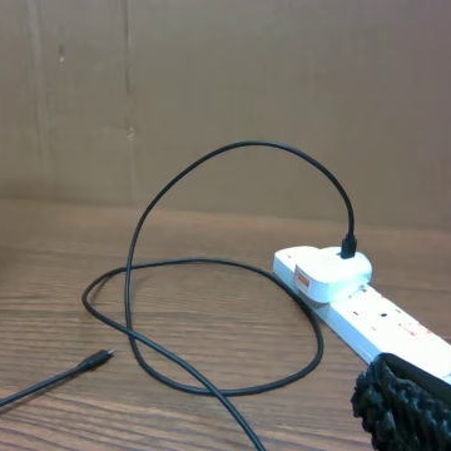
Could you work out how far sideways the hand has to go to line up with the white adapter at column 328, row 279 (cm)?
right: 14.0 cm
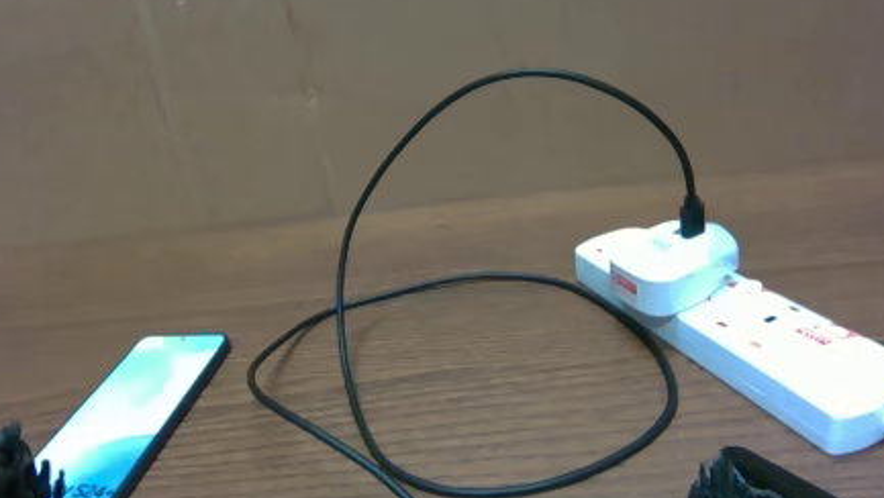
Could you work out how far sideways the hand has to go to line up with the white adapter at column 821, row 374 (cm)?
right: 20.3 cm
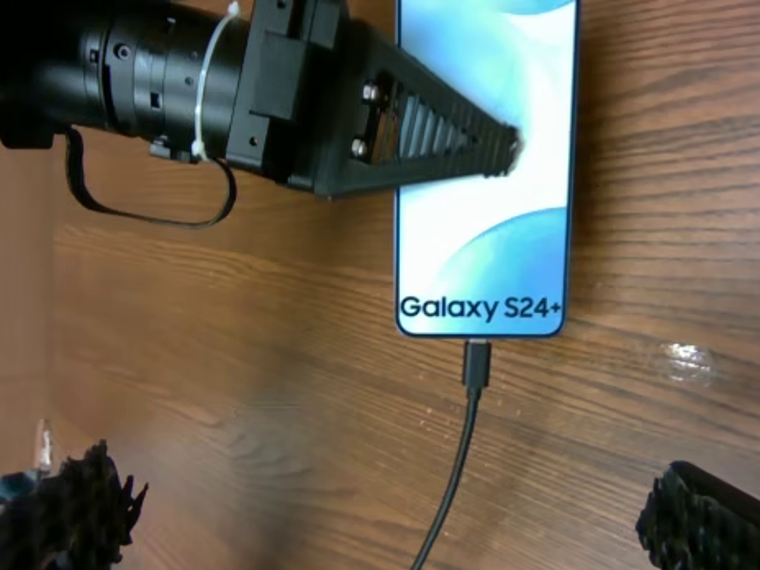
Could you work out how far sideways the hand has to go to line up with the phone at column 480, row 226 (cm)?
right: 3.2 cm
